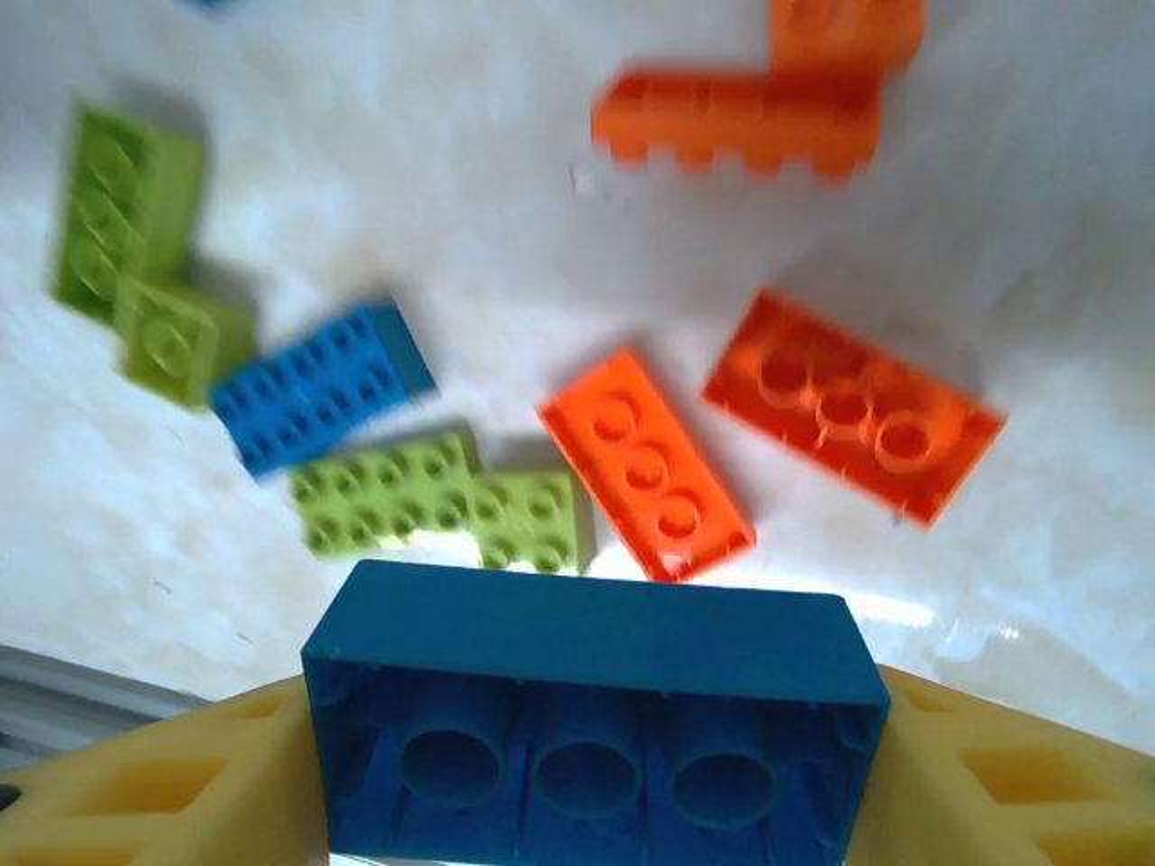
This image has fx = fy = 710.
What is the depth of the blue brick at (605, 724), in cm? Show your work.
Physical span ≈ 6.4 cm
Opposite edges: (313, 704), (878, 743)
Apparent span = √((878 − 313)² + (743 − 704)²) = 566 px
Distance = focal length × physical span / apparent span = 710 × 6.4 / 566 = 8.0 cm
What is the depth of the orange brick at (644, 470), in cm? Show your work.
Physical span ≈ 6.3 cm
Opposite edges: (581, 377), (708, 565)
Apparent span = √((708 − 581)² + (565 − 377)²) = 227 px
Distance = focal length × physical span / apparent span = 710 × 6.3 / 227 = 19.7 cm
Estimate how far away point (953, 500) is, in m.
0.187
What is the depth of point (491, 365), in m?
0.214
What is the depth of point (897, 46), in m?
0.150
